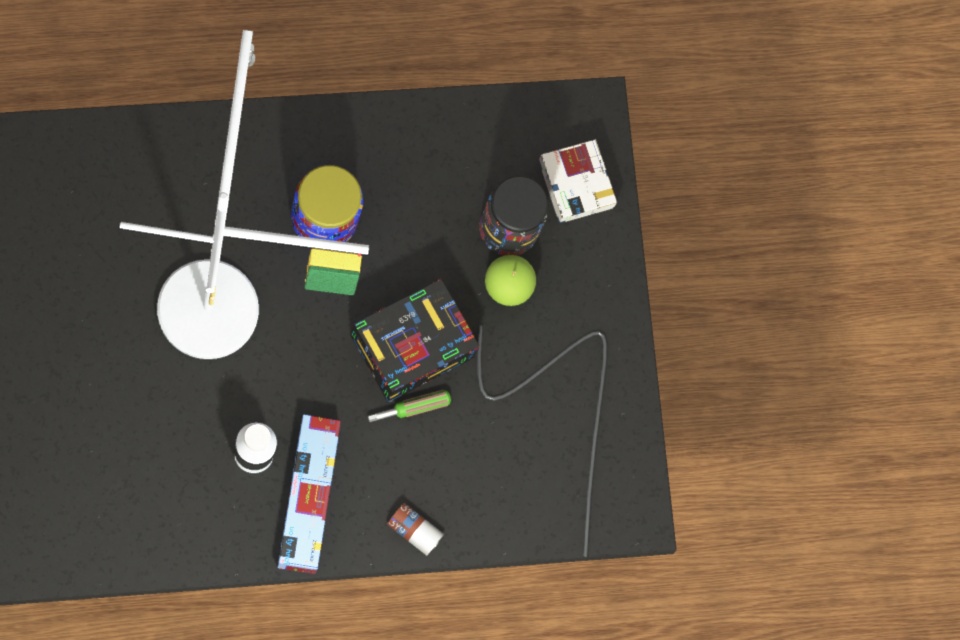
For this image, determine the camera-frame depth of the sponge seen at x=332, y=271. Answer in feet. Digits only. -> 12.6
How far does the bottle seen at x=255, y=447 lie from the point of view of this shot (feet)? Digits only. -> 13.3
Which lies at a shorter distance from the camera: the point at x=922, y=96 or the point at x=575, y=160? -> point at x=575, y=160
